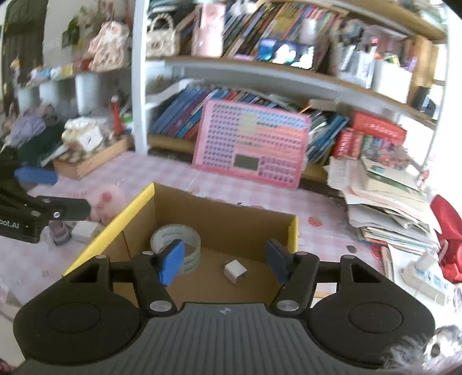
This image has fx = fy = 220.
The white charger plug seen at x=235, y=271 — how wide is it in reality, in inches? 1.3in
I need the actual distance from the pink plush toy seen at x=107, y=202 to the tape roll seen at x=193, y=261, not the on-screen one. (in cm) 20.9cm
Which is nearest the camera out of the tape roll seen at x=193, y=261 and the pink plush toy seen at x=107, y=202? The tape roll
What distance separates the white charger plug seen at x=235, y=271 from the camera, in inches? 12.5in
